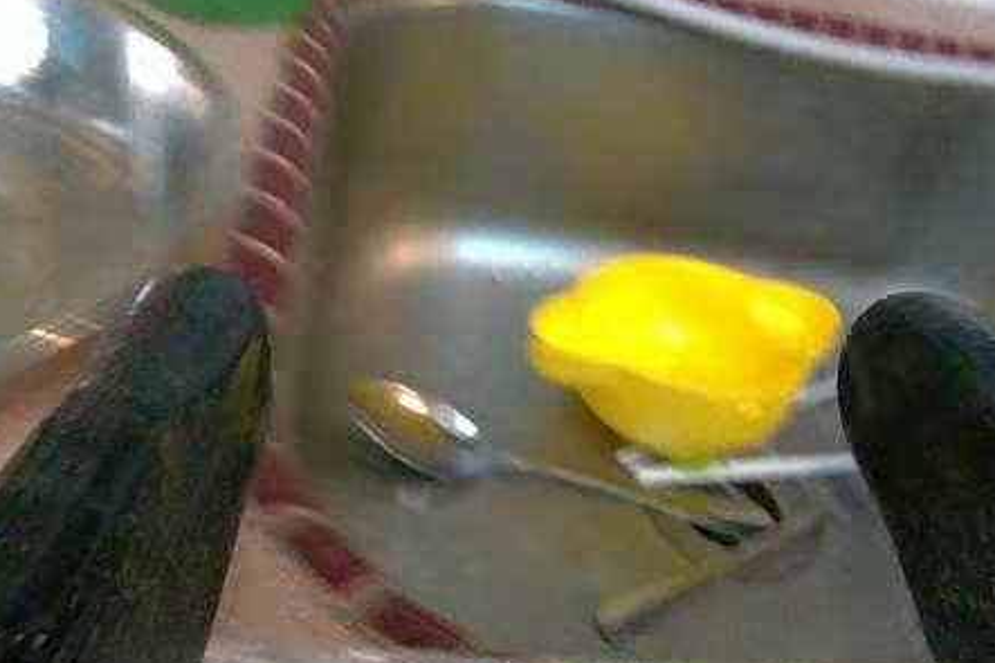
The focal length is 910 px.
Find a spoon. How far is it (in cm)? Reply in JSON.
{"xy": [414, 428], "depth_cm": 36.1}
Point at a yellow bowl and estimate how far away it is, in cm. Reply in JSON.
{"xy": [688, 353], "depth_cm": 40.8}
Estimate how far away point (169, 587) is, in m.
0.073
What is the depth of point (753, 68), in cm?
42.1
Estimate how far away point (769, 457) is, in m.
0.415
